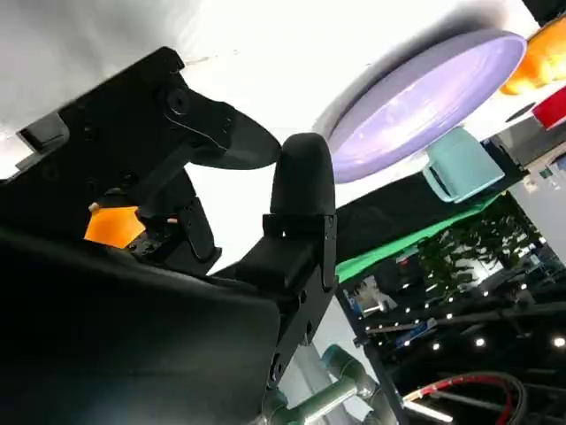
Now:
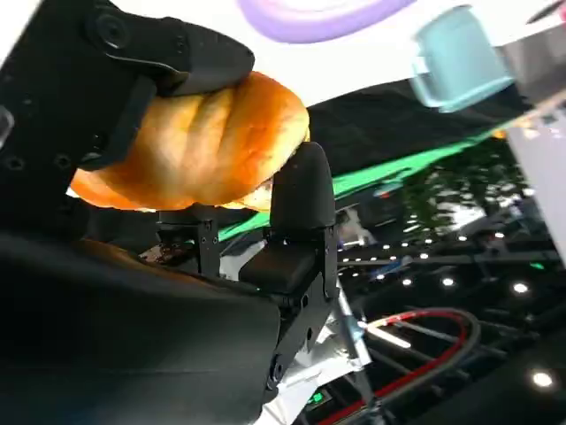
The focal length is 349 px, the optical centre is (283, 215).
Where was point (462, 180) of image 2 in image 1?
[473, 235]
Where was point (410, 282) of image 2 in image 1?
[439, 346]
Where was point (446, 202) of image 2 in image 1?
[462, 259]
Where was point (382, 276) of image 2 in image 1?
[409, 342]
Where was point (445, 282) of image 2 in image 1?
[477, 342]
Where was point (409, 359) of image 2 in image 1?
out of view
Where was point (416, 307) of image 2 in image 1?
[450, 374]
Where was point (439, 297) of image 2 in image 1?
[473, 361]
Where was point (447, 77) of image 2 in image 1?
[456, 179]
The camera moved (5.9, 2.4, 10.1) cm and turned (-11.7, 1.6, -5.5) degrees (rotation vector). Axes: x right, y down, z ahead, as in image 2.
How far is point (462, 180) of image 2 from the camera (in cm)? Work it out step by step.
Same point in image 1: (473, 235)
Lens distortion: small
Corrected for the turn = (473, 235) rotated by (11.7, -1.6, 5.5) degrees = (462, 181)
Shift in y = 181 − 180 = 1 px, too small to triangulate
Estimated depth ≈ 395.4 cm
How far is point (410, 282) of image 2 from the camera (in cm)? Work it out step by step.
Same point in image 1: (439, 346)
Lens distortion: small
Corrected for the turn = (439, 346) rotated by (11.7, -1.6, 5.5) degrees = (410, 281)
Shift in y = 281 − 282 = -1 px, too small to triangulate
Estimated depth ≈ 548.6 cm
